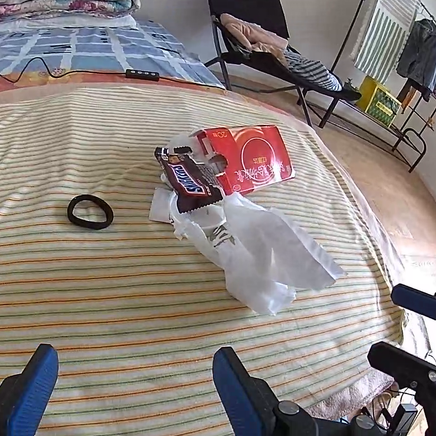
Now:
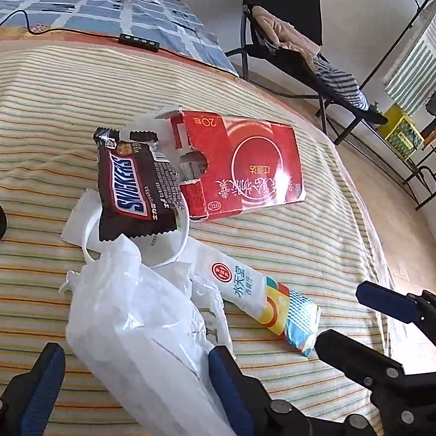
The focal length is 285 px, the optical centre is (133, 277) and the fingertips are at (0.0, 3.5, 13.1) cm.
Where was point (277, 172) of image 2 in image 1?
[272, 160]
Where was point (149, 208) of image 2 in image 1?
[205, 189]
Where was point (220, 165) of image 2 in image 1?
[234, 161]
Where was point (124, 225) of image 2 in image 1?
[192, 202]
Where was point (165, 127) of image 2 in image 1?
[194, 142]
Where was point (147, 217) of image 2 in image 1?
[206, 194]
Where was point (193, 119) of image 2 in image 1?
[212, 134]
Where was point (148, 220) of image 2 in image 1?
[207, 196]
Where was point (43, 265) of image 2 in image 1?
[144, 235]
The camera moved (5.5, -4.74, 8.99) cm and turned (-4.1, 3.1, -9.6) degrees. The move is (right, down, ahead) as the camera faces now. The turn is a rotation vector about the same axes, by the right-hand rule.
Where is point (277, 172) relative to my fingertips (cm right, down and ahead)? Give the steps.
In image 1: (272, 160)
Lens distortion: too large to triangulate
Depth ≈ 21.0 cm
Right of the camera ≈ 12.4 cm
Down from the camera ≈ -9.0 cm
Offset = (right, down, depth) − fingertips = (12.4, -9.0, 21.0) − (0.0, 3.5, 13.1) = (12.4, -12.5, 7.9) cm
Is that point where the fingertips would close? no
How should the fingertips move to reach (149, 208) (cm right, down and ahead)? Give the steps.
In image 1: (205, 189)
Lens distortion: too large to triangulate
Depth ≈ 14.4 cm
Right of the camera = (x − centre x) × depth ÷ focal length = (149 − 133) × 14.4 ÷ 285 = 0.8 cm
Down from the camera = (y − centre y) × depth ÷ focal length = (208 − 277) × 14.4 ÷ 285 = -3.5 cm
Offset = (right, down, depth) − fingertips = (0.8, -3.5, 14.4) − (0.0, 3.5, 13.1) = (0.8, -7.0, 1.3) cm
Is that point where the fingertips would close? no
